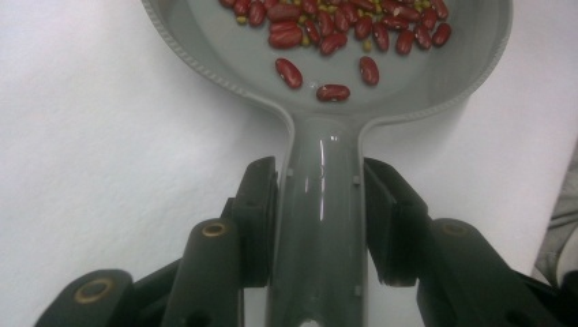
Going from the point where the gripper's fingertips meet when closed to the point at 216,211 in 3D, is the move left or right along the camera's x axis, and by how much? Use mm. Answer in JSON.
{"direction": "left", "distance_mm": 41}

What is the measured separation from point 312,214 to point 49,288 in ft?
0.347

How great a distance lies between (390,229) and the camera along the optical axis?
0.239ft

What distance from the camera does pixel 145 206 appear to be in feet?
0.402

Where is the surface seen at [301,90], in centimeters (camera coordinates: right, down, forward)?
(0.6, -3.4, 13.9)

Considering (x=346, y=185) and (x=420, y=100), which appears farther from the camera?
(x=420, y=100)

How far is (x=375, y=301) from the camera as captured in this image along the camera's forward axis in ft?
0.408

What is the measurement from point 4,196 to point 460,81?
0.639 feet

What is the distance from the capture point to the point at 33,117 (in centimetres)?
12.7

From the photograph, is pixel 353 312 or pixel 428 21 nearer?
pixel 353 312

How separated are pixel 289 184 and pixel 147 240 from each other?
0.071m

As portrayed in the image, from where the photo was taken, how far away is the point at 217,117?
138 millimetres

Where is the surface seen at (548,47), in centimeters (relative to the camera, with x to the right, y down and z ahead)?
(16.1, -7.2, 18.2)

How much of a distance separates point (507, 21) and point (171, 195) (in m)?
0.170

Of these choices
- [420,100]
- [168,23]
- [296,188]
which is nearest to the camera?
[296,188]

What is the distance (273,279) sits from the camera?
7.8cm

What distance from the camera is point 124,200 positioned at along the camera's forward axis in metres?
0.122

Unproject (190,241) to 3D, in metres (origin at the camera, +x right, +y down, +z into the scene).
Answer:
(-0.022, 0.017, 0.065)

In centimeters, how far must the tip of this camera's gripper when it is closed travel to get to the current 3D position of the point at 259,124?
4.4

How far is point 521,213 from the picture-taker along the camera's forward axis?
148 mm

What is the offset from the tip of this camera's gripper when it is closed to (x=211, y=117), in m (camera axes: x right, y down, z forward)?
(-0.045, -0.029, 0.024)

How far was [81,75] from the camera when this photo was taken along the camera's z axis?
0.135 m

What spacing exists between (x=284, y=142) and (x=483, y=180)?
0.104 meters

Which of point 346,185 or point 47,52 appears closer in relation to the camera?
point 346,185

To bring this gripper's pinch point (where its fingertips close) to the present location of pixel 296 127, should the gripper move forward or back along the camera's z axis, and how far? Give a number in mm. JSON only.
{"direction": "back", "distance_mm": 19}

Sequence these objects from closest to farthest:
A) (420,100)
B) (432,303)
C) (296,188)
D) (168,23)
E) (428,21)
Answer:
(432,303)
(296,188)
(168,23)
(420,100)
(428,21)

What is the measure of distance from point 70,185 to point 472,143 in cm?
19.0
